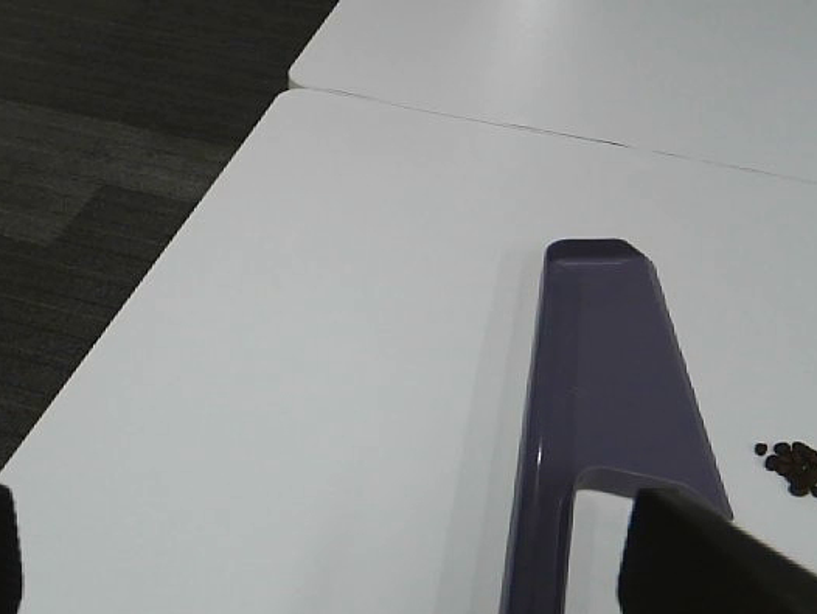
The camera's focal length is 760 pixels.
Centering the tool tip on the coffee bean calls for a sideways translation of 26.9 cm right.
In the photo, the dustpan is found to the right of the gripper.
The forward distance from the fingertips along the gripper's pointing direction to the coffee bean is 27.8 cm.
